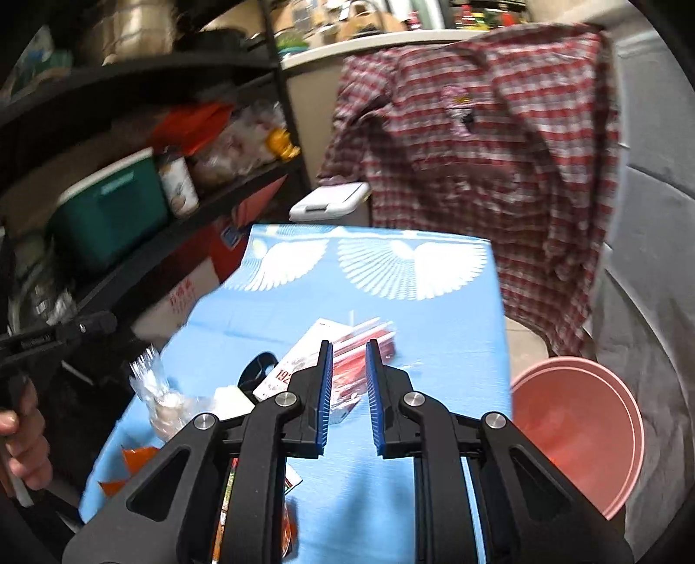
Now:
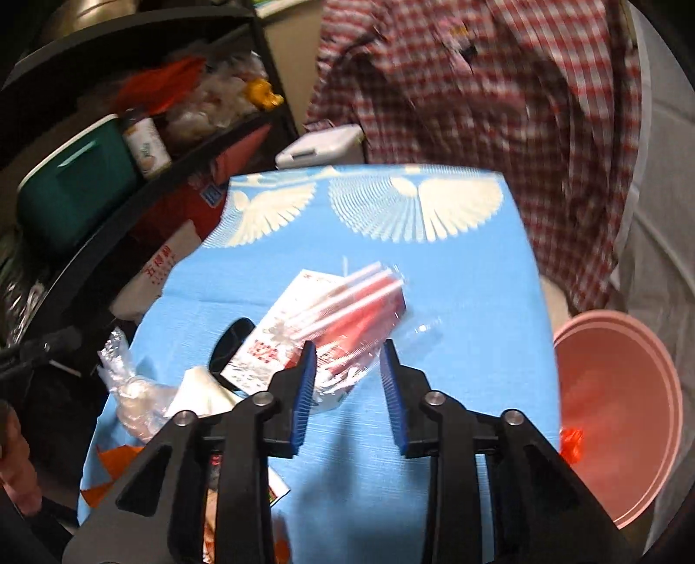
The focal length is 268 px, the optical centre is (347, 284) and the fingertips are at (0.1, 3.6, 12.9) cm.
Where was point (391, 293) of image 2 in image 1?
[386, 341]
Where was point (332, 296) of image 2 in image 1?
[342, 341]
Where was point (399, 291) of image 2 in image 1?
[392, 340]
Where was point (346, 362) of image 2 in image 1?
[350, 388]
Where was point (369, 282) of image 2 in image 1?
[370, 332]
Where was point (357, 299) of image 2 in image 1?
[360, 344]
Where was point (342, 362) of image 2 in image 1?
[347, 387]
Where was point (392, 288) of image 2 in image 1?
[387, 337]
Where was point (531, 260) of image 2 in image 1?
[500, 316]
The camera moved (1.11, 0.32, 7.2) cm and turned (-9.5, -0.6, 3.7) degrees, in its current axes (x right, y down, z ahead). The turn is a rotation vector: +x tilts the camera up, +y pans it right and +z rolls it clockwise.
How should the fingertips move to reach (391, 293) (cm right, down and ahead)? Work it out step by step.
Same point in image 1: (386, 341)
Lens distortion: small
With the camera's turn undone = (386, 341) rotated by (9.5, 0.6, -3.7) degrees = (390, 293)
Shift in x = 390 − 391 = -1 px, too small to triangulate
Depth by eye ≈ 19.9 cm
Right of the camera = (x − centre x) × depth / focal length = (391 − 347) × 19.9 / 268 = 3.3 cm
Down from the camera = (y − centre y) × depth / focal length = (293 − 284) × 19.9 / 268 = 0.7 cm
From the fingertips = (right, down, depth) − fingertips = (3.3, 0.7, 19.9) − (0.1, 3.6, 12.9) = (3.2, -2.9, 7.0) cm
Is that point where the fingertips would close? no
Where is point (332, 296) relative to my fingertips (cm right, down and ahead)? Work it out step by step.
Same point in image 1: (342, 341)
Lens distortion: small
With the camera's turn undone = (342, 341) rotated by (9.5, 0.6, -3.7) degrees = (347, 296)
Shift in x = 347 − 332 = 15 px
Pixels from centre = 347 − 347 = 0 px
Depth = (focal length × move right − pixels from centre × move ahead) / shift = (268 × 1.11 − 0 × 7.2) / 15 = (297.48 − 0) / 15 = 297.48 / 15 = 19.8 cm
Right of the camera = (x − centre x) × depth / focal length = (332 − 347) × 19.8 / 268 = -1.1 cm
Down from the camera = (y − centre y) × depth / focal length = (296 − 284) × 19.8 / 268 = 0.9 cm
From the fingertips = (right, down, depth) − fingertips = (-1.1, 0.9, 19.8) − (0.1, 3.6, 12.9) = (-1.2, -2.7, 6.9) cm
Is that point where the fingertips would close? no
